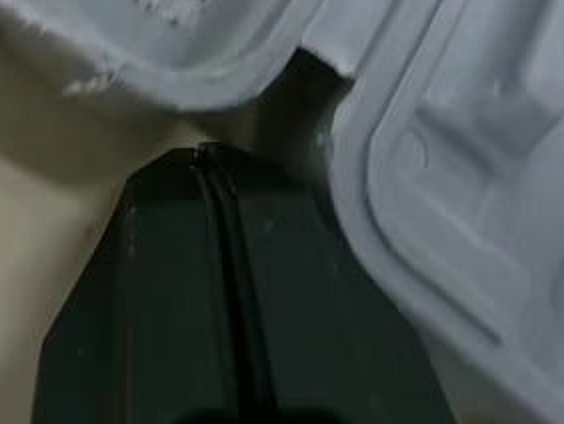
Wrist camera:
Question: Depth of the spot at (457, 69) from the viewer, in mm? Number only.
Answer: 103

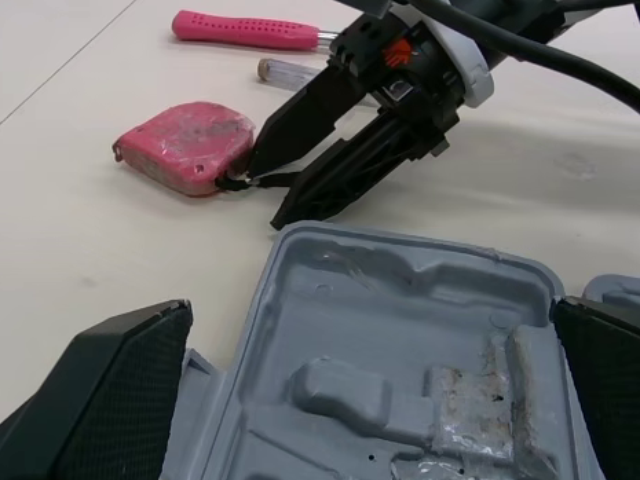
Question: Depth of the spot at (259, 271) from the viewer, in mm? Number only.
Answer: 250

